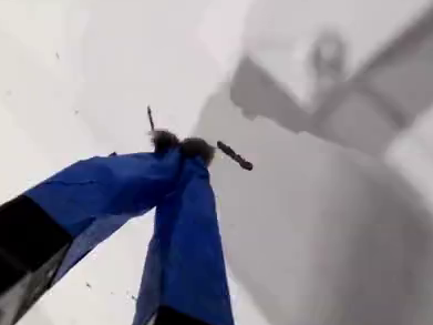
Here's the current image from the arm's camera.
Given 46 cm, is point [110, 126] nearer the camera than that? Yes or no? Yes.
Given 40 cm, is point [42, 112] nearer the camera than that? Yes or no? Yes.
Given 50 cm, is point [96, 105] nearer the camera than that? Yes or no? Yes.
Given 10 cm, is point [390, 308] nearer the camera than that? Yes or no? No.
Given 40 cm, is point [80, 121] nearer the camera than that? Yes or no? Yes.
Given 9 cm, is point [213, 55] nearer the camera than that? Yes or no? No.
